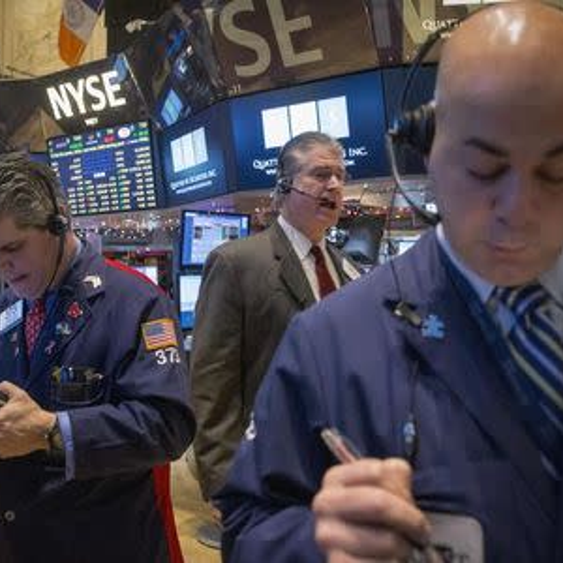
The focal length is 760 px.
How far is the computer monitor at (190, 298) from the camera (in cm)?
516.8
